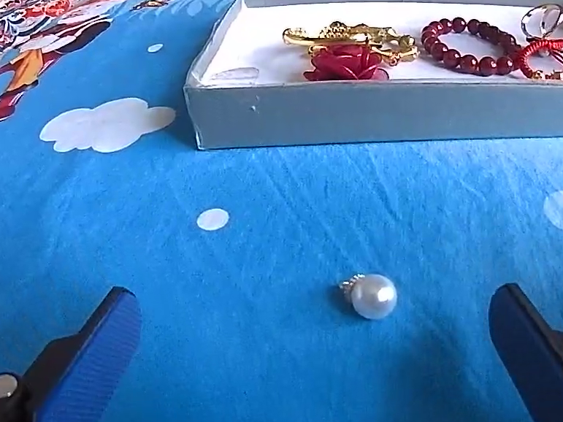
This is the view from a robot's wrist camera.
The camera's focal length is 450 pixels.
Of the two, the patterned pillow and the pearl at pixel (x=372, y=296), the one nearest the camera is the pearl.
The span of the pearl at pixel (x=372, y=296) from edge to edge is 1.4 cm.
